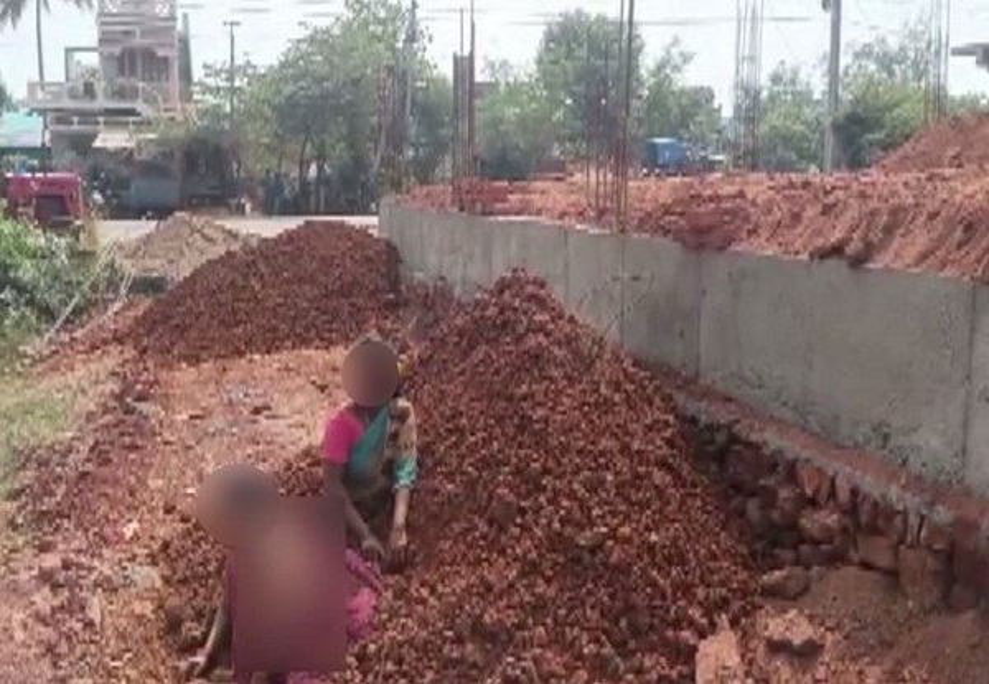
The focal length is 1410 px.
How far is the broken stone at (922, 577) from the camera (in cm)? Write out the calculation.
Edge pixels: (922, 547), (922, 608)
True size ≈ 21.9 cm
Size in the image = 608 - 547 = 61 px
Depth = focal length * true size / size in the image = 1410 * 21.9 / 61 = 506.2 cm
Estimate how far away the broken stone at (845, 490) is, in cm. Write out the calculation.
Edge pixels: (842, 474), (845, 512)
True size ≈ 15.2 cm
Size in the image = sqrt((845 - 842)^2 + (512 - 474)^2) = 38 px
Depth = focal length * true size / size in the image = 1410 * 15.2 / 38 = 564.0 cm
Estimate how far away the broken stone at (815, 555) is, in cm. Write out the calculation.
Edge pixels: (797, 554), (838, 556)
True size ≈ 16.8 cm
Size in the image = sqrt((838 - 797)^2 + (556 - 554)^2) = 41 px
Depth = focal length * true size / size in the image = 1410 * 16.8 / 41 = 577.8 cm
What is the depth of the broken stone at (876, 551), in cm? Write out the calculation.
Edge pixels: (855, 552), (897, 552)
True size ≈ 15.8 cm
Size in the image = 897 - 855 = 42 px
Depth = focal length * true size / size in the image = 1410 * 15.8 / 42 = 530.4 cm
